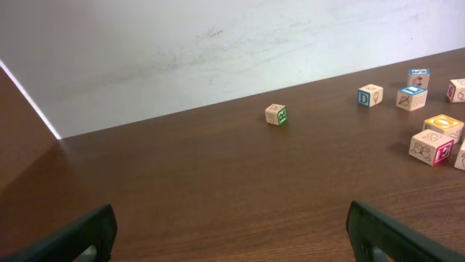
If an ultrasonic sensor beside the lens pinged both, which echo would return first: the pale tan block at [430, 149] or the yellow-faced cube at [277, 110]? The pale tan block.
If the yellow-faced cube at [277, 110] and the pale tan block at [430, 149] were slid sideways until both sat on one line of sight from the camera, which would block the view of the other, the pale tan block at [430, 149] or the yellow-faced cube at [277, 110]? The pale tan block.
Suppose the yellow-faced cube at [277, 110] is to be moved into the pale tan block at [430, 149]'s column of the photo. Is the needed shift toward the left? No.
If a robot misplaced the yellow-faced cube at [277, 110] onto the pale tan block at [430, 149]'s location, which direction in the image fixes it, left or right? Left.
